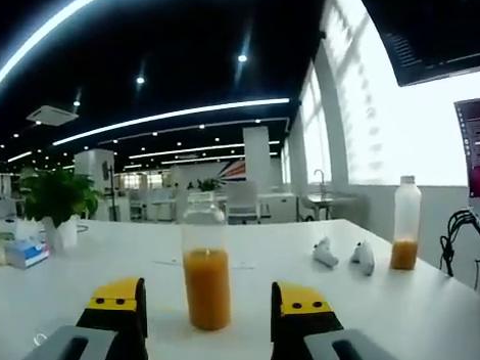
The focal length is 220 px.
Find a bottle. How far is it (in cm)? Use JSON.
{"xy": [205, 258], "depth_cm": 27.3}
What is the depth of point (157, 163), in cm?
505.9
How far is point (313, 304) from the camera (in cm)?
7.5
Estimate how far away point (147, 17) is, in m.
1.95
